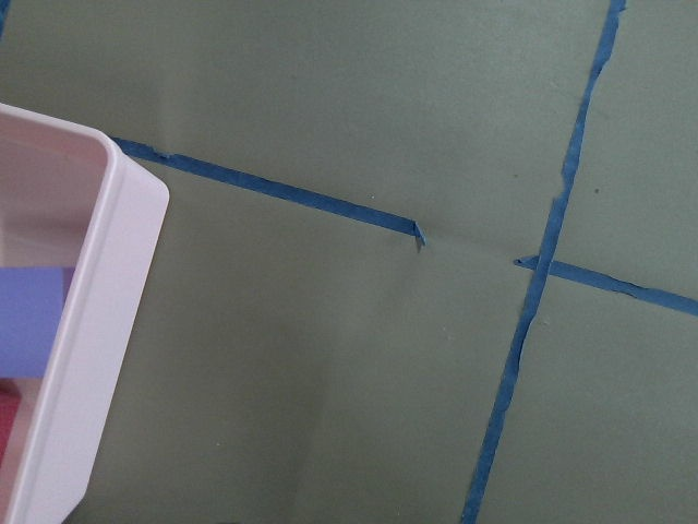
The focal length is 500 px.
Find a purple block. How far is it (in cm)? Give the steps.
Pixel: (33, 292)
Opposite edges: (35, 268), (35, 377)
Size in the image = 377 - 268 = 109 px
True size ≈ 6.0 cm
Depth = focal length * true size / size in the image = 500 * 6.0 / 109 = 27.5 cm
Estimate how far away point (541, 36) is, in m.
0.338
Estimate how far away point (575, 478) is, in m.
0.340
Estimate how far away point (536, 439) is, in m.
0.340
